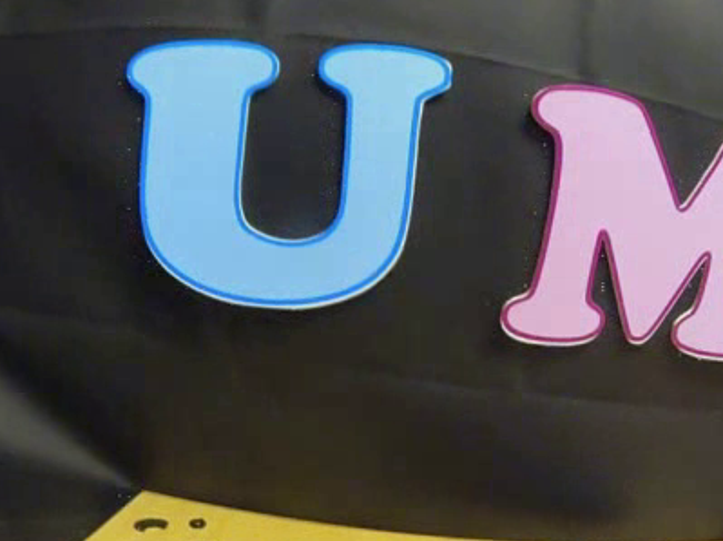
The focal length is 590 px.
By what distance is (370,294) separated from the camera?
0.61 m

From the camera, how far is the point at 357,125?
0.57 meters

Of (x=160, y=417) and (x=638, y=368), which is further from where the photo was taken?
(x=160, y=417)

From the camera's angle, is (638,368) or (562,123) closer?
(562,123)

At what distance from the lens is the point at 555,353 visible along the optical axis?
0.61m

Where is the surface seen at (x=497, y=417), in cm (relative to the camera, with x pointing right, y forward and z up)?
(15.8, 63.0, -18.7)

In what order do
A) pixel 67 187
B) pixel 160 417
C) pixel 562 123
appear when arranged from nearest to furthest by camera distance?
pixel 562 123 < pixel 67 187 < pixel 160 417

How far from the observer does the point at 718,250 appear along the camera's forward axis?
22.09 inches

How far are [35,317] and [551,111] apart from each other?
0.65m

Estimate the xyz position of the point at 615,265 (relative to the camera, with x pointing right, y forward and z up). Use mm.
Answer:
(268, 573, 12)

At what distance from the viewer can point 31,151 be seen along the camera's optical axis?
0.59 metres

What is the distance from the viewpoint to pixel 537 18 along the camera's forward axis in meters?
0.55

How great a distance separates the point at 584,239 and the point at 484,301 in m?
0.13

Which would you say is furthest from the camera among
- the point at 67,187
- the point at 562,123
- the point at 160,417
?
the point at 160,417

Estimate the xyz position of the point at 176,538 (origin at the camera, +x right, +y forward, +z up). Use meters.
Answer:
(-0.235, 0.641, -0.387)

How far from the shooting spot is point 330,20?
1.837 feet

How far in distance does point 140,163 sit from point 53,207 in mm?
126

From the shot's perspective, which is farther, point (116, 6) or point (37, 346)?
point (37, 346)

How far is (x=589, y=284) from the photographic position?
0.58 m

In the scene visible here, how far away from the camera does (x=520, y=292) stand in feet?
1.95

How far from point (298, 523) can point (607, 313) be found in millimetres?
511

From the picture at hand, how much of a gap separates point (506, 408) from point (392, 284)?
0.21m

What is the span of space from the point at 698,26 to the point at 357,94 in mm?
418
